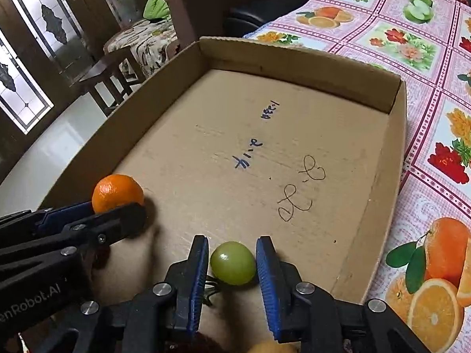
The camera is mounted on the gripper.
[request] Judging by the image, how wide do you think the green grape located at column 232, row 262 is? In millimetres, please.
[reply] 24 millimetres
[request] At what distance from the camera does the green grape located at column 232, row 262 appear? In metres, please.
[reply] 0.113 metres
